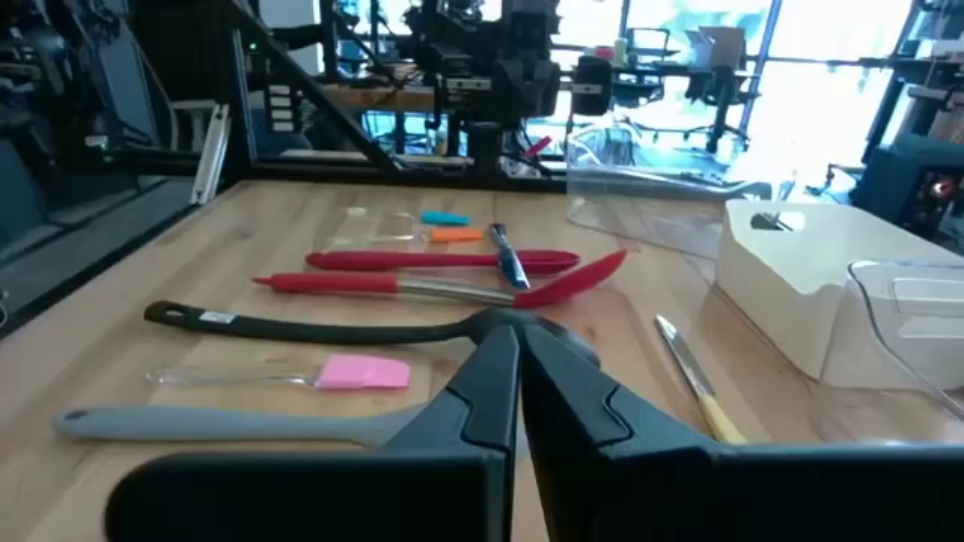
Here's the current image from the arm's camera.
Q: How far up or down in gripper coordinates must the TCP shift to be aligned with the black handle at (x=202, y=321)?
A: You'd move 114 mm down.
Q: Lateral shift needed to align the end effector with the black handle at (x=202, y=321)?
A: About 225 mm left.
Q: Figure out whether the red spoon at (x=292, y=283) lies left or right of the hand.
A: The red spoon at (x=292, y=283)? left.
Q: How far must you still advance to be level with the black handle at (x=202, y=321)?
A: The black handle at (x=202, y=321): 242 mm.
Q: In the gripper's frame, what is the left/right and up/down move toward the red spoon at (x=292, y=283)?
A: It's 176 mm left and 108 mm down.
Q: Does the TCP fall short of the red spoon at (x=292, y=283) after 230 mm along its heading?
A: Yes
